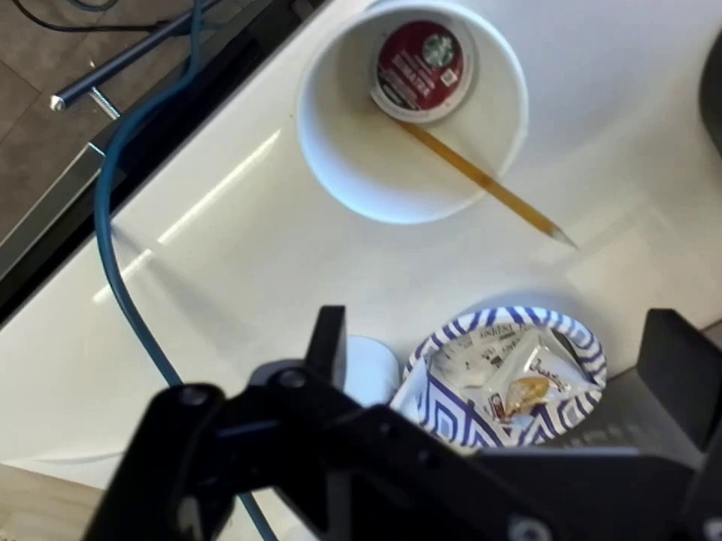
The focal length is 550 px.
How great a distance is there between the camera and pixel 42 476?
540 millimetres

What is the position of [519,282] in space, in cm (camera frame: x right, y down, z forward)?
(11.4, 0.9, 39.0)

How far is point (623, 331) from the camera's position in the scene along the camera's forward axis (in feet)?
1.36

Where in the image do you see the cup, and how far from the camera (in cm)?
(393, 177), 24.9 cm

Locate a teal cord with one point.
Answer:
[103,210]

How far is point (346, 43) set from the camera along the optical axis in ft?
0.84

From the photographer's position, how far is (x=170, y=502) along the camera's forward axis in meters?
0.08

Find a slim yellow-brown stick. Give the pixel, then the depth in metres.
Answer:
(483, 180), 0.224 metres

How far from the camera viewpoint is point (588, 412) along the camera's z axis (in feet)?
1.36

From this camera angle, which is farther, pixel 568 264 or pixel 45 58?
pixel 45 58

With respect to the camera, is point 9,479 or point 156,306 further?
point 9,479

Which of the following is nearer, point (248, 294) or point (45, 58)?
point (248, 294)

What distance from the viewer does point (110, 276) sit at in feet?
1.21

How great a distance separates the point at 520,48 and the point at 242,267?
0.23 m

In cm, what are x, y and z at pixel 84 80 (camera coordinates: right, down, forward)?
(-21.9, -15.1, 45.1)

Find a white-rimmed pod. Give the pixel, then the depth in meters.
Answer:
(423,67), 0.288 meters

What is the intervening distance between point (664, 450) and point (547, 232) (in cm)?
17.7

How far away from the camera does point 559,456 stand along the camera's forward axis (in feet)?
0.31

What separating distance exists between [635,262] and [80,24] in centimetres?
111.2

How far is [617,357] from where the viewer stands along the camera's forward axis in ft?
1.41

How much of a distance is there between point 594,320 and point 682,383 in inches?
11.52
